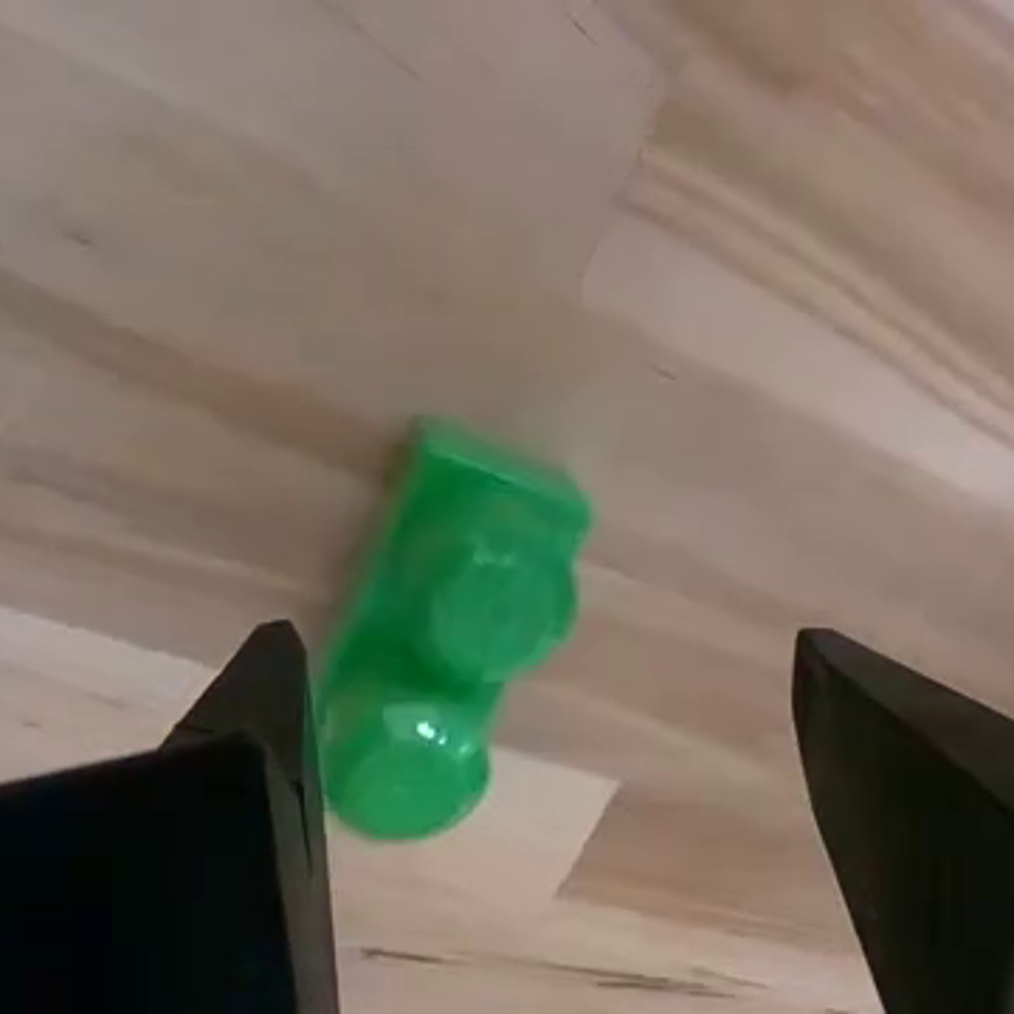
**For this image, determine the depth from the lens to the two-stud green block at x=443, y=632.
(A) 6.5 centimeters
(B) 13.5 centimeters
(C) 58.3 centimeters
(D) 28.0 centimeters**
(B) 13.5 centimeters

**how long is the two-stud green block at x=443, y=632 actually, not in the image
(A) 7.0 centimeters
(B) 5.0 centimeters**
(A) 7.0 centimeters

